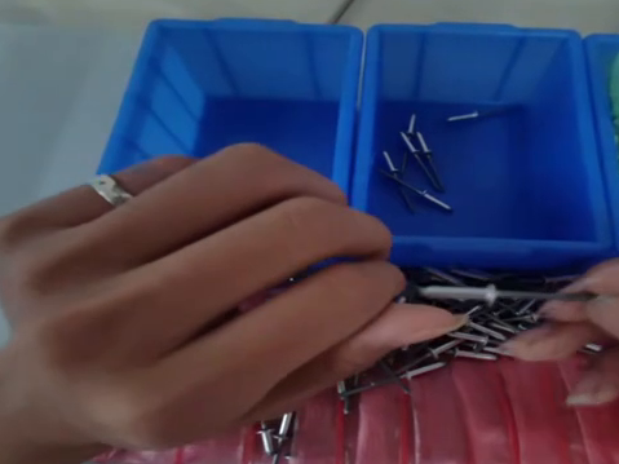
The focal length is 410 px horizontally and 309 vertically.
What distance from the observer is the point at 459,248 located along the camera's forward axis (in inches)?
5.57

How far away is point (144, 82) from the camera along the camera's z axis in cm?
20.5

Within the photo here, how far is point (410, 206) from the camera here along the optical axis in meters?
0.205

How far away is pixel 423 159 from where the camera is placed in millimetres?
217

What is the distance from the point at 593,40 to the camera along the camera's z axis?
187mm

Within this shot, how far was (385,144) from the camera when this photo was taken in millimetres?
223

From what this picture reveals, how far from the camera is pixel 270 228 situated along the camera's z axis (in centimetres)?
8.2

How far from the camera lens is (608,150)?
0.156 m
